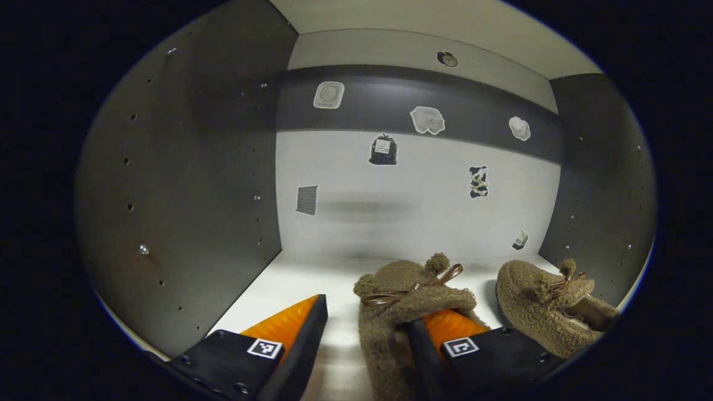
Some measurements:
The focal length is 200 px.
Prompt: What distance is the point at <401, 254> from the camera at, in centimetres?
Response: 30.5 cm

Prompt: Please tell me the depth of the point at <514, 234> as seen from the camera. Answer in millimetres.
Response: 278 mm

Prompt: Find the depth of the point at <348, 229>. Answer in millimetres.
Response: 301 mm

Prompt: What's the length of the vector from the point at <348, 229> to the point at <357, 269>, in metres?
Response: 0.073 m

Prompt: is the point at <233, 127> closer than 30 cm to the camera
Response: yes

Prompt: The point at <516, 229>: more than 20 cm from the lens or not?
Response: yes

